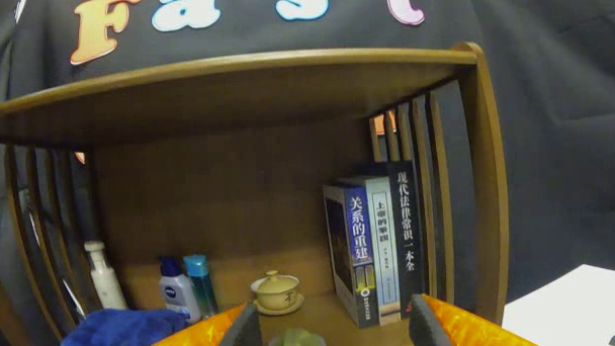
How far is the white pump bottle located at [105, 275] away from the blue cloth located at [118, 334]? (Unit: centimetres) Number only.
15.0
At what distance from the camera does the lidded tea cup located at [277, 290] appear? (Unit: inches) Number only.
20.7
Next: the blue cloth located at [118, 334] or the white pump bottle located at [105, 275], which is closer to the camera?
blue cloth
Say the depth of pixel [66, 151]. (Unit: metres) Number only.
0.471
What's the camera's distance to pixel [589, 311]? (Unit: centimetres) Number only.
45.8
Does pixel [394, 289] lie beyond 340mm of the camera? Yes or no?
yes
